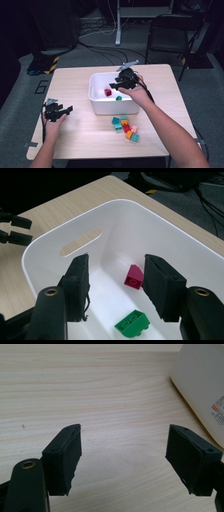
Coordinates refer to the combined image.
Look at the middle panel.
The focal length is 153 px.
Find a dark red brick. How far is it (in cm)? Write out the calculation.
Position in the image: (133, 276)
Edge pixels: (131, 287), (139, 267)
Size in the image = sqrt((139 - 131)^2 + (287 - 267)^2) = 22 px
Physical size ≈ 4.2 cm
Distance = focal length * physical size / size in the image = 153 * 4.2 / 22 = 29.2 cm
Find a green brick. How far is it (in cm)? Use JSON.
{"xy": [132, 323], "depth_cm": 23.7}
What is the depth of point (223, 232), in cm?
123.4
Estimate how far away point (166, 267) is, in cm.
8.1
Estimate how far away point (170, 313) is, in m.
0.075
